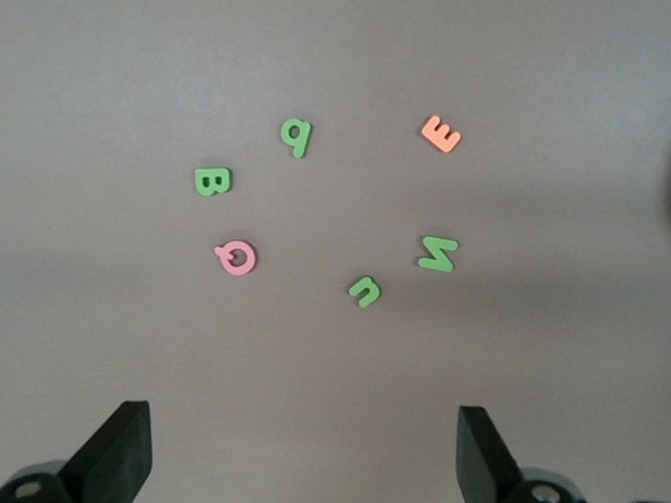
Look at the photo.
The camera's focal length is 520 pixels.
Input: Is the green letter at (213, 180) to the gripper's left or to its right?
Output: Left.
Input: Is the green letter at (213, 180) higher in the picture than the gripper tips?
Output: Yes.
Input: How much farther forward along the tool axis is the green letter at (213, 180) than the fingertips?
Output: 32.0 cm.
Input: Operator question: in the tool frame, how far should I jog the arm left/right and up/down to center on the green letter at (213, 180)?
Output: Left 10.4 cm and up 8.3 cm.
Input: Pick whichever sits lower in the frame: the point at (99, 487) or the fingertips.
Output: The point at (99, 487).
